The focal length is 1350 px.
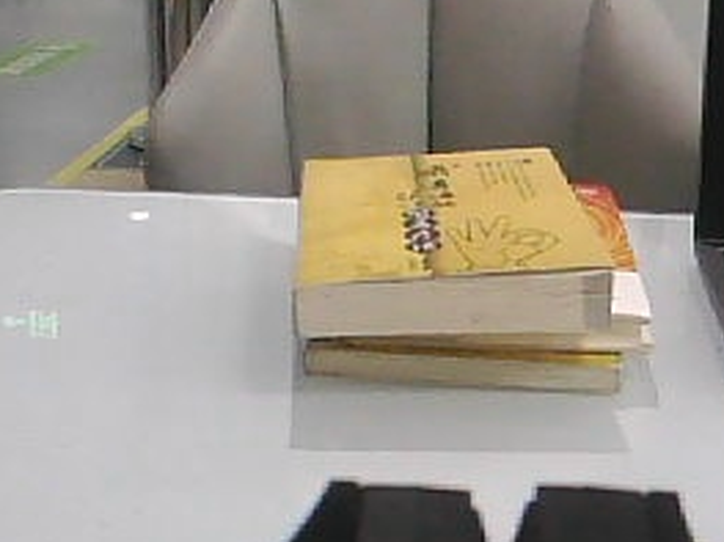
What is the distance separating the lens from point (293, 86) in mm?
1153

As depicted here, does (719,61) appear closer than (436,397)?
No

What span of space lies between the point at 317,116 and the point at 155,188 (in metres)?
0.159

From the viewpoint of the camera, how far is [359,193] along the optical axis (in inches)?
28.36

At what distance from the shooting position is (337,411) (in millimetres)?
615

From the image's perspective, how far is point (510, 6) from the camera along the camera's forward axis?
1.174 m

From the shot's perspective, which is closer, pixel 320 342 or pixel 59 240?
pixel 320 342

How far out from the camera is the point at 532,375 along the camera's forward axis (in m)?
0.633

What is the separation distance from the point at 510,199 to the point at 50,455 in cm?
26.1

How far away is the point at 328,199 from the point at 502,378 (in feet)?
0.472

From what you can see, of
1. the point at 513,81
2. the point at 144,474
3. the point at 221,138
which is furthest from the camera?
the point at 513,81

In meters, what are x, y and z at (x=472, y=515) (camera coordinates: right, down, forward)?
(0.009, 0.021, 0.113)

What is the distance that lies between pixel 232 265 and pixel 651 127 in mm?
444

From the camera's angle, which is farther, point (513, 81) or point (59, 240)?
point (513, 81)

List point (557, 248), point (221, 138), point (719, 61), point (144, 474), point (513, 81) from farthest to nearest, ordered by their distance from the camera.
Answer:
point (513, 81), point (221, 138), point (719, 61), point (557, 248), point (144, 474)

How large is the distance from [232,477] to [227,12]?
0.655 m

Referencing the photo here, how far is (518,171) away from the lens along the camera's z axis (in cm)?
74.1

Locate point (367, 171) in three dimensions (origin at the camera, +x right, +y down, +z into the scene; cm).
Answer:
(0.3, -5.5, 75.8)

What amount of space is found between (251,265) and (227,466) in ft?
0.797

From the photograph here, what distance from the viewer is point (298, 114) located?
3.795 feet

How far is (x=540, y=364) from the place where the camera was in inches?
24.85

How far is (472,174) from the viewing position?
74.1 centimetres

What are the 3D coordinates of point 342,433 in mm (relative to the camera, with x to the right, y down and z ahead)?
(-8, 71, 595)
